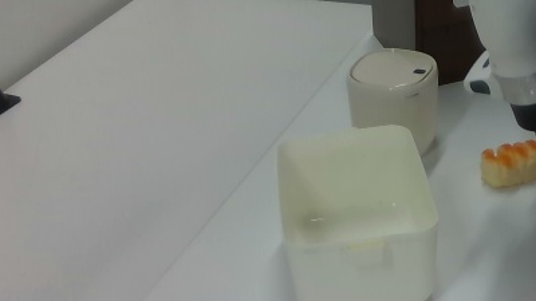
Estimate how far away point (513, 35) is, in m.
0.943
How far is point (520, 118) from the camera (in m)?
1.056
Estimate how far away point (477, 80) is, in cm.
104.9
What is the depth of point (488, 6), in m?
0.924
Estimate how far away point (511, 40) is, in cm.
94.8
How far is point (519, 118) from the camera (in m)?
1.060
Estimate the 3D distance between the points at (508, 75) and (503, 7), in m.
0.103
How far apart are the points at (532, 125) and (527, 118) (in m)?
0.012
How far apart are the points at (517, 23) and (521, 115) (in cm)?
15.2
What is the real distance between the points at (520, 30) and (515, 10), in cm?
2.7
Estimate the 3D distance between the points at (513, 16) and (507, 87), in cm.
11.0
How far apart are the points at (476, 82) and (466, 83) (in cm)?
1.8
